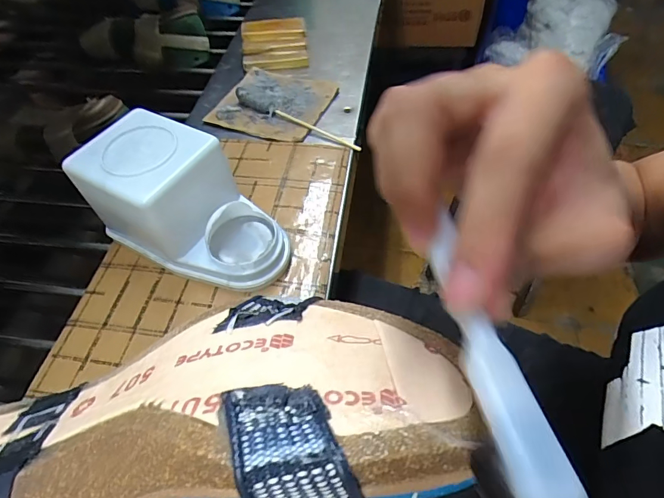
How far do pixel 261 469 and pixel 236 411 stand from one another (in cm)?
1.9

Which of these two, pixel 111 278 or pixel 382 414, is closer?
pixel 382 414

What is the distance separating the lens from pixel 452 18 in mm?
1313

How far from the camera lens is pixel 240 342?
0.160 meters

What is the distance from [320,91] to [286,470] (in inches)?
21.48

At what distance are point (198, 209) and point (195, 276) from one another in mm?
63

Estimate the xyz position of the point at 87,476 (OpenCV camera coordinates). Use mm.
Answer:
(-84, 78, 140)

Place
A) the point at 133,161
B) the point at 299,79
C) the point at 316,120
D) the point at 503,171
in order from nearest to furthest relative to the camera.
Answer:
the point at 503,171 < the point at 133,161 < the point at 316,120 < the point at 299,79

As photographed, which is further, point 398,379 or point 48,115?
point 48,115

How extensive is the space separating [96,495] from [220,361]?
2.24 inches

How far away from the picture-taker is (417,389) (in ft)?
0.428

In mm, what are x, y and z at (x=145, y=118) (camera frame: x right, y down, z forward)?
(-176, -123, 386)

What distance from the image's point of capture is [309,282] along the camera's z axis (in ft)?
1.278

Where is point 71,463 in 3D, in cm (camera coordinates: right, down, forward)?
(-9.3, 7.7, 14.6)

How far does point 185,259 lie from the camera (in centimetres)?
37.6

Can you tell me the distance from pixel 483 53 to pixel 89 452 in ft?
6.060

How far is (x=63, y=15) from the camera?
942 mm

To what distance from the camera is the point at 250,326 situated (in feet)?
0.555

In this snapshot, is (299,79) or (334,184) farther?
(299,79)

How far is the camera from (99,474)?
13.7cm

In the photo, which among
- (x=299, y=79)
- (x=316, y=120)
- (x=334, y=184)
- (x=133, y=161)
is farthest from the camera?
(x=299, y=79)

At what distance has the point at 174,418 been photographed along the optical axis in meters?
0.128

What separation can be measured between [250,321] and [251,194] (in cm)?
31.3
